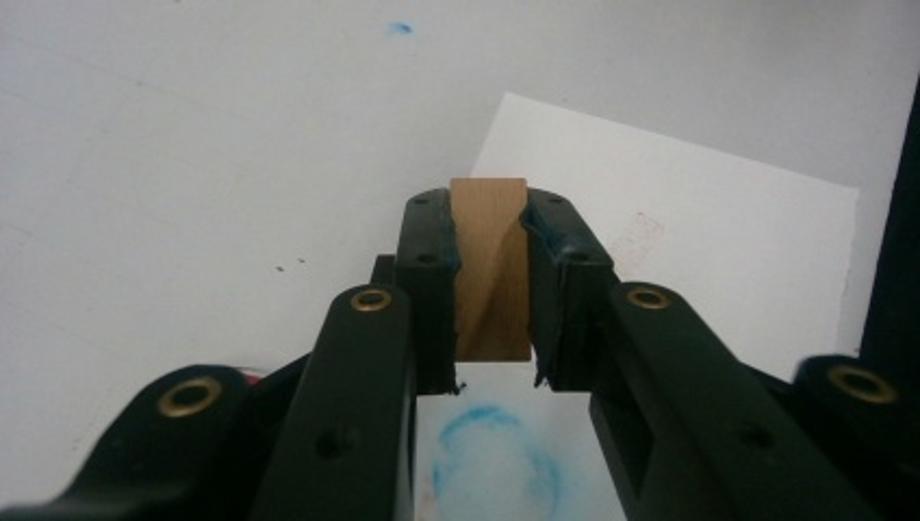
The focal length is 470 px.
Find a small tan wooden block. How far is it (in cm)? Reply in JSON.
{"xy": [487, 200], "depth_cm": 9.9}
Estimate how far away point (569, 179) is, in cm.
20.0
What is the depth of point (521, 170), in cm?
20.3
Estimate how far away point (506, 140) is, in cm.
20.9
